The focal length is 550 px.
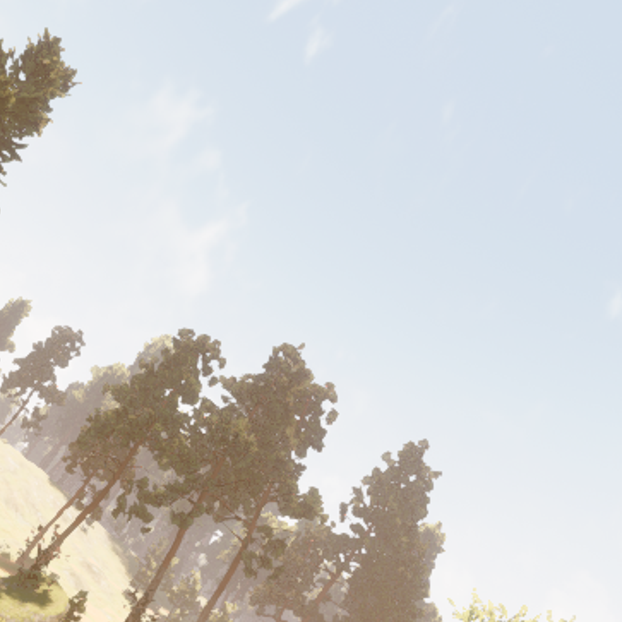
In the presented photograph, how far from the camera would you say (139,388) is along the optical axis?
162 ft

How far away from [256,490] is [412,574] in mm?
26001

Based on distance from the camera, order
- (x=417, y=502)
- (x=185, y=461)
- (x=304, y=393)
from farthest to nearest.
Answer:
(x=417, y=502) > (x=304, y=393) > (x=185, y=461)

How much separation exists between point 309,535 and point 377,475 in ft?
40.8

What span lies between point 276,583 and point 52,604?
1534 inches

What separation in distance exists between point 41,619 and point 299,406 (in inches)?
1482

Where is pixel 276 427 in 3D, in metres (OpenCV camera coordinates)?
(-3.77, 12.50, 56.13)

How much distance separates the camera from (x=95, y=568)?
233 ft

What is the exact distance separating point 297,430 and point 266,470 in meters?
5.98

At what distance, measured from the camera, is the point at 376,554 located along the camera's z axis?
64.5 meters

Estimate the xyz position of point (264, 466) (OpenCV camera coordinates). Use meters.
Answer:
(-5.23, 17.43, 58.20)

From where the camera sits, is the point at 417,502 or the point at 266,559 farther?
the point at 417,502

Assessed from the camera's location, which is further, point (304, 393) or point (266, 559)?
point (304, 393)

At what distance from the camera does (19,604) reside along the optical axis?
30.6 meters

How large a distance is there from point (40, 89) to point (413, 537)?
203ft

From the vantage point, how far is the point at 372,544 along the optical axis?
68.3 m

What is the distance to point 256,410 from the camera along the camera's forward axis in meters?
57.6

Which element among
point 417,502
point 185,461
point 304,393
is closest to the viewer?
point 185,461

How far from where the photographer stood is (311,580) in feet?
231

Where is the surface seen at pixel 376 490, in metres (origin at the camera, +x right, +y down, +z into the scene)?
(8.72, 25.15, 73.90)

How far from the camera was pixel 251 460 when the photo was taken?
50.4m

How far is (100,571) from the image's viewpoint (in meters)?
71.1
